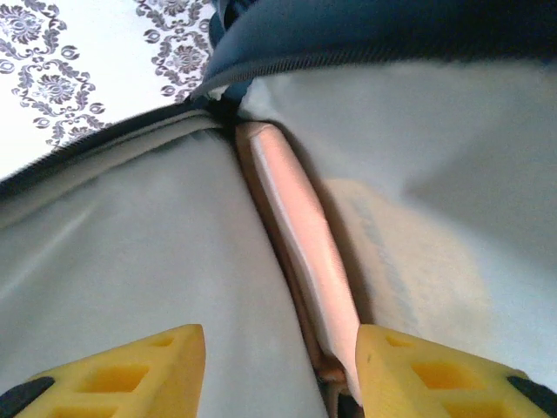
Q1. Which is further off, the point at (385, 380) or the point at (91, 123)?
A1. The point at (91, 123)

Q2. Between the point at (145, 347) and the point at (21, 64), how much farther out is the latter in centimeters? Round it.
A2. 23cm

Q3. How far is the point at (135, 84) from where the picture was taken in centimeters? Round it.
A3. 36cm

